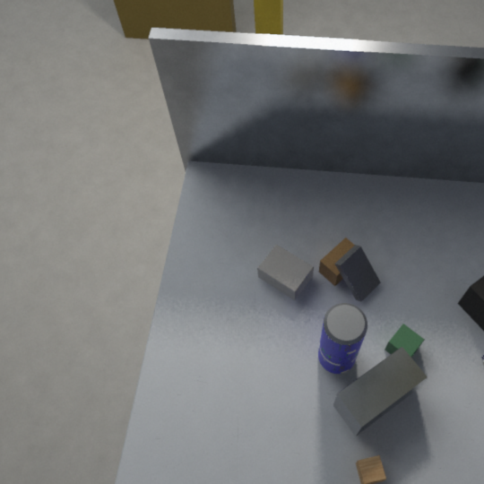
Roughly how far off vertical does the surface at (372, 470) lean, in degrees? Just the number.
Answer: 90
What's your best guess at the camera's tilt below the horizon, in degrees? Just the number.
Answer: 61
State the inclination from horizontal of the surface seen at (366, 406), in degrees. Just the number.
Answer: 0
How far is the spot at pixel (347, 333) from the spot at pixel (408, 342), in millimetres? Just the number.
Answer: 138
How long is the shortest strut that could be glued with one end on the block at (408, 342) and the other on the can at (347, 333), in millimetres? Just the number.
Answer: 42
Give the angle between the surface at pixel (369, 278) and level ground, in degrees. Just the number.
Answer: 46
